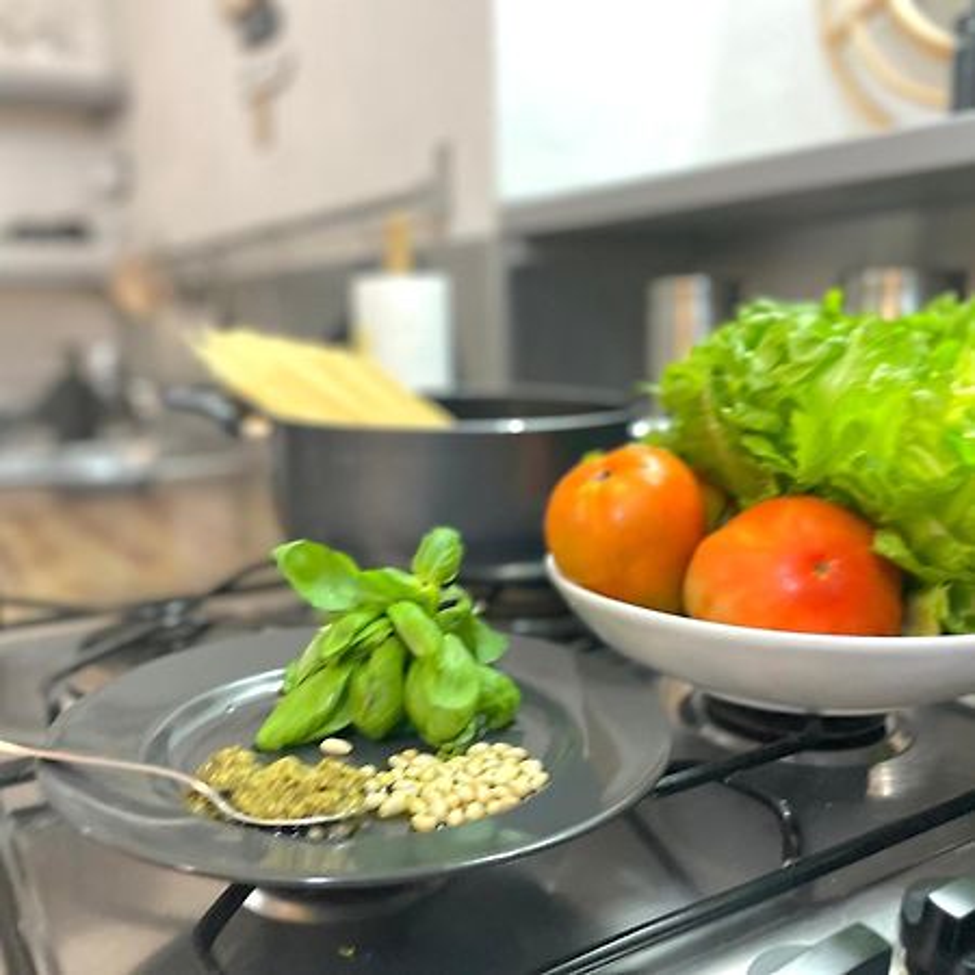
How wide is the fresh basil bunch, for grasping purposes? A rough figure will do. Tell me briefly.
I'd say 10 cm.

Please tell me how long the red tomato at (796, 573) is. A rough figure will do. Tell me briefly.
10 cm end to end.

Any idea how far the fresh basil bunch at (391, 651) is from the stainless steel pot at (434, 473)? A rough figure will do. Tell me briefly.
It comes to 24 cm.

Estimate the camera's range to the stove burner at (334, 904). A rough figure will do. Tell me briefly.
Estimated at 69 cm.

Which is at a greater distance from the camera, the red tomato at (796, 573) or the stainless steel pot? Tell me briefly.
My answer is the stainless steel pot.

